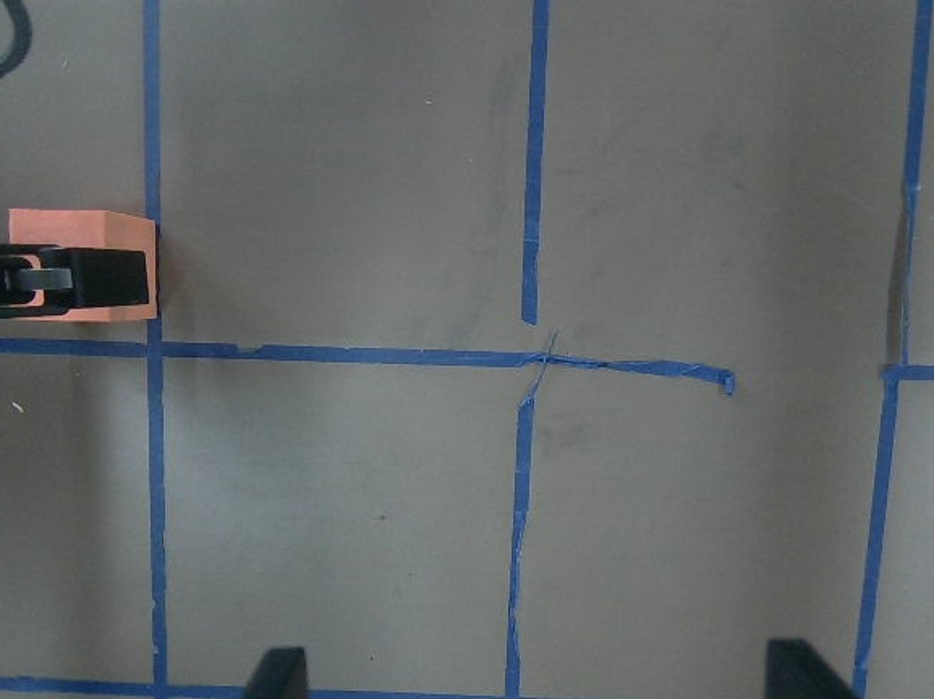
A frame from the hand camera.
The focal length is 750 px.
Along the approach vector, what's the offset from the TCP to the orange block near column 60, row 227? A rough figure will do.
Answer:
About 28 centimetres.
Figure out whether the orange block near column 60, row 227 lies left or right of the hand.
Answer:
Pretty sure it's left.
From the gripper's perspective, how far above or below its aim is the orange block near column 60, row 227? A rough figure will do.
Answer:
Just 12 centimetres up.
